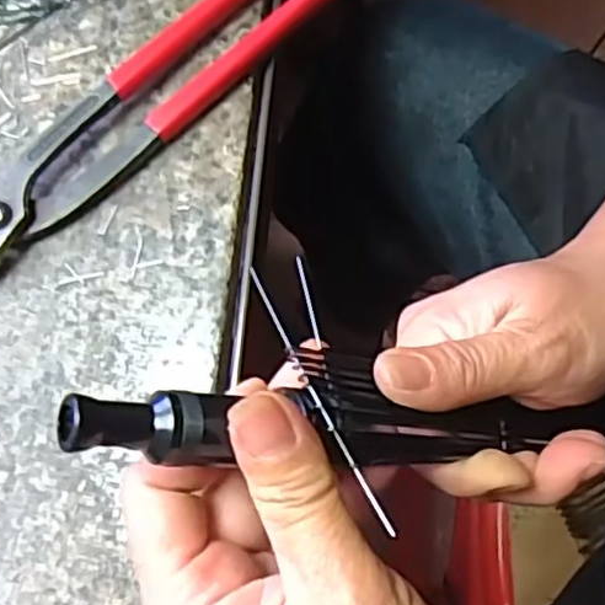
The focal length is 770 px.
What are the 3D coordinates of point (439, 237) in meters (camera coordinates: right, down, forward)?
(0.089, -0.042, 0.505)

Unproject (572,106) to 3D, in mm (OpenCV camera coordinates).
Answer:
(156, -113, 452)

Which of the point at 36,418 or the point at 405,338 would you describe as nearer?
the point at 405,338

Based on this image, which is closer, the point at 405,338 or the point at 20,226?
the point at 405,338

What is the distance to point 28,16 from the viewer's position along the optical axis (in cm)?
34.8

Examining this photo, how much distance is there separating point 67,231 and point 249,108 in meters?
0.092

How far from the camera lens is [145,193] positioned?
1.046 ft

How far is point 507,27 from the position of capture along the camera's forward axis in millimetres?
483

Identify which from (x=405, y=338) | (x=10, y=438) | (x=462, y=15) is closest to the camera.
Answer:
(x=405, y=338)

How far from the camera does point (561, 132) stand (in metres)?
0.447

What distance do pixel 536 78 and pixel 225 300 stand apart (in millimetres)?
262

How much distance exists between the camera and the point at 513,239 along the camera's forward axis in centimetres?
46.6

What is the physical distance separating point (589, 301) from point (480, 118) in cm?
23.7

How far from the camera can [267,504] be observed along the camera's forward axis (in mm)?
179

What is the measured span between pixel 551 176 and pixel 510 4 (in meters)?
0.924

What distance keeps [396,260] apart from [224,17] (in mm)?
258

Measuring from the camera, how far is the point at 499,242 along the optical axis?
0.474 meters

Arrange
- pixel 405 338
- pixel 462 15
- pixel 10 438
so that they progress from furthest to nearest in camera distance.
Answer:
1. pixel 462 15
2. pixel 10 438
3. pixel 405 338

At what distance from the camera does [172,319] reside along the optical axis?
11.90 inches

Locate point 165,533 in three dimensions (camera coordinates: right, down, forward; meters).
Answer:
(-0.034, 0.057, 0.188)

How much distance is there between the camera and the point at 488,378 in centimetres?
22.4

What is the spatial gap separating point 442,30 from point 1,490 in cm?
36.1

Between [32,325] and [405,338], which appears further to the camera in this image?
[32,325]
